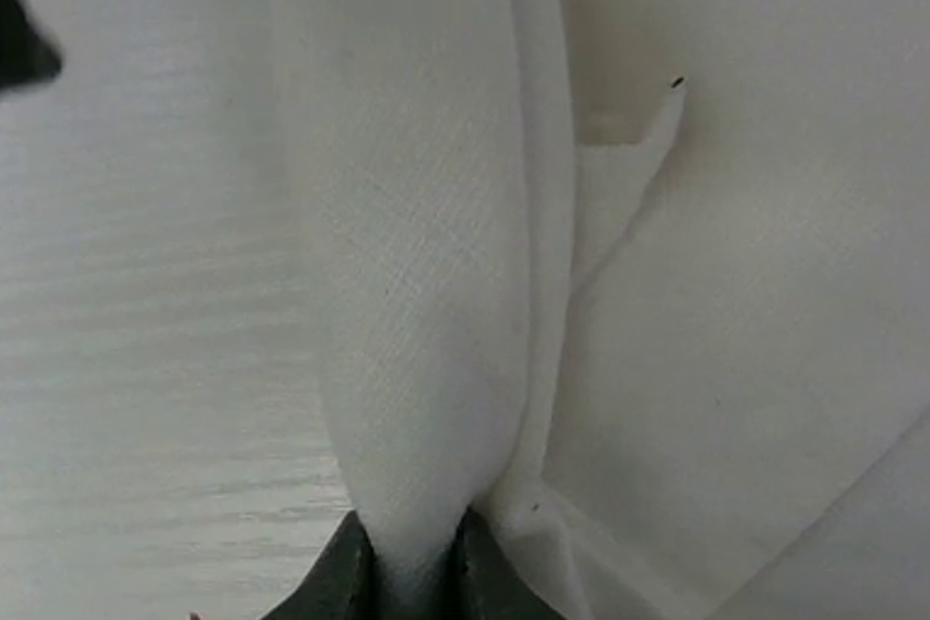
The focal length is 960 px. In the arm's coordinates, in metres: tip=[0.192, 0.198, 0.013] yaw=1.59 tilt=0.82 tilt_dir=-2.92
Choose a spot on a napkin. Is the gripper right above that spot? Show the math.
Napkin: at (408, 198)
Going straight down, the gripper lands at: (415, 550)
Error right in the picture ~ 0.001 m
Error up in the picture ~ 0.052 m
Picture right, in the arm's axes = (cos(yaw), sin(yaw)) = (cos(1.59), sin(1.59)) = (-0.019, 1.000)
Picture up, in the arm's axes = (-sin(yaw), cos(yaw)) = (-1.000, -0.019)
Move = error right * picture right + error up * picture up = 0.001 * (-0.019, 1.000) + 0.052 * (-1.000, -0.019) = (-0.052, 0.000) m
New position = tip + move = (0.192, 0.198) + (-0.052, 0.000) = (0.140, 0.198) m
Length of the move = sqrt((-0.052)**2 + 0.000**2) = 0.052 m
Lined up (within 0.02 m)? 0.052 >= 0.02, so no
